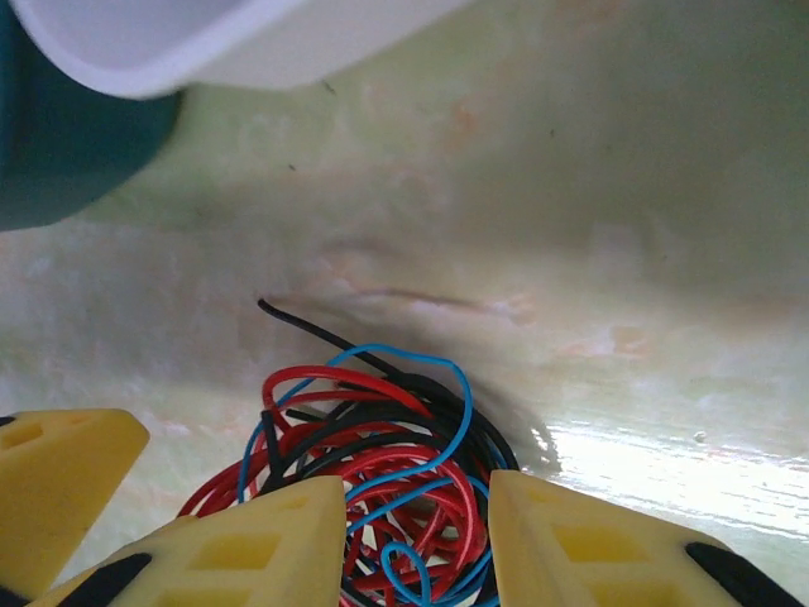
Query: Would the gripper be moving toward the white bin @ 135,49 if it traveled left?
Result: yes
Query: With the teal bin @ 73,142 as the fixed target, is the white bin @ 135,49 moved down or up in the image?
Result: down
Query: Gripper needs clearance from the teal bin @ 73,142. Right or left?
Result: right
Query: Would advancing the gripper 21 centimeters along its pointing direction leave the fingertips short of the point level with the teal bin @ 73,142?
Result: no
